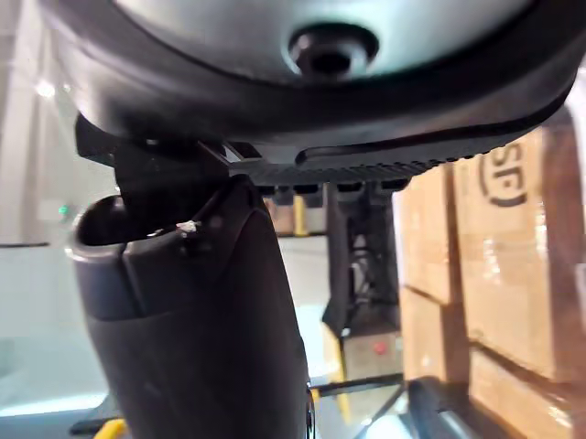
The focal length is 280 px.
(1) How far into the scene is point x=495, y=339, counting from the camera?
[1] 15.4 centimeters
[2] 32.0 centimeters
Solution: 2
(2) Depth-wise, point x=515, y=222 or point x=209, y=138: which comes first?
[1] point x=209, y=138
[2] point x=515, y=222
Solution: 1
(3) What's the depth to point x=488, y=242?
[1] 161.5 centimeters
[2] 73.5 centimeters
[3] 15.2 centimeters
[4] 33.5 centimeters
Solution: 4
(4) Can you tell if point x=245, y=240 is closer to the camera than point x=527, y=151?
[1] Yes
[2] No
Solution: 1
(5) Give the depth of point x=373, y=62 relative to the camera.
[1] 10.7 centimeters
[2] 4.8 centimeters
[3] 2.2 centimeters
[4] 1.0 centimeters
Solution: 2
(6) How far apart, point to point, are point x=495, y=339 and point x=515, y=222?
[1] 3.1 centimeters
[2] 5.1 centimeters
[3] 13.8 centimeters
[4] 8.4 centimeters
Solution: 3
